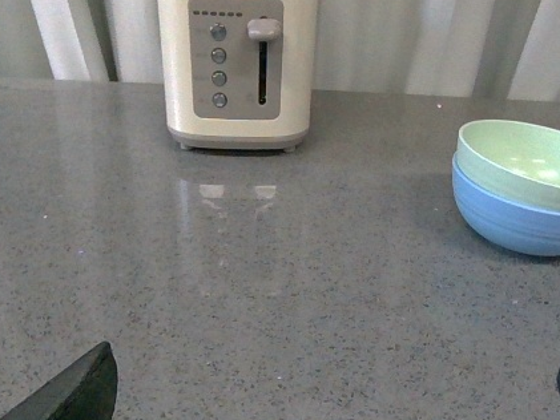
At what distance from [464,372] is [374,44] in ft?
1.859

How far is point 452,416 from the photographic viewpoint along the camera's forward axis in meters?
0.266

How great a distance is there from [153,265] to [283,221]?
0.390 ft

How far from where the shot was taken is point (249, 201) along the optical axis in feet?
1.570

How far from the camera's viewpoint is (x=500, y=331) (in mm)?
331

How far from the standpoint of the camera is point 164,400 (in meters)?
0.269

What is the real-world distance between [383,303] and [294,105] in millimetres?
251

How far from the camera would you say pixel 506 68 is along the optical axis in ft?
2.571

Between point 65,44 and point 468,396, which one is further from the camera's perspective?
point 65,44

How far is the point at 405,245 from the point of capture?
0.422 m

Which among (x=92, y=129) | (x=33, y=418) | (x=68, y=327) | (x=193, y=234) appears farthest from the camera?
(x=92, y=129)

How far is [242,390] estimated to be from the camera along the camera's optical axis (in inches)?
10.94

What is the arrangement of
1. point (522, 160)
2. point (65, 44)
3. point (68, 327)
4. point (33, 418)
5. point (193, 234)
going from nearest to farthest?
point (33, 418) < point (68, 327) < point (193, 234) < point (522, 160) < point (65, 44)

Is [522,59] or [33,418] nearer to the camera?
[33,418]

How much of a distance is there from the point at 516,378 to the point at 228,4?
1.247 feet

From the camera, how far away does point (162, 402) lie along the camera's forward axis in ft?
0.880

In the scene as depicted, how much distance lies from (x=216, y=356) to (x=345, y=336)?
80 mm

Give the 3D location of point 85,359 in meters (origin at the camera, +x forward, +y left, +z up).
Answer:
(0.090, 0.033, -0.026)

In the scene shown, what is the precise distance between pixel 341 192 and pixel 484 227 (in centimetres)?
14.2

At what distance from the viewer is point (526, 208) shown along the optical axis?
0.370m

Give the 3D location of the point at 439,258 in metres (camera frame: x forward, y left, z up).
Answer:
(0.405, -0.123, -0.038)

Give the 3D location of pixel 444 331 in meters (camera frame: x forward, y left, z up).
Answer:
(0.329, -0.104, -0.077)

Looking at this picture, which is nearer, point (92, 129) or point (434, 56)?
point (92, 129)
